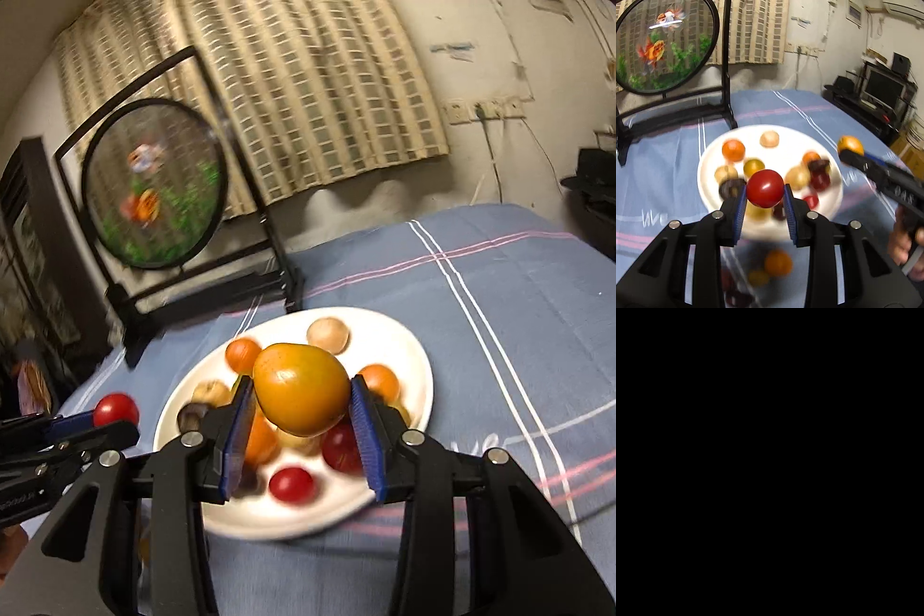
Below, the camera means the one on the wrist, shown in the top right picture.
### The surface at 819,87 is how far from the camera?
Its depth is about 120.9 cm.

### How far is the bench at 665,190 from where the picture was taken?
20.7 cm.

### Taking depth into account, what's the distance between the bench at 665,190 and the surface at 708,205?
11.1 cm or so.

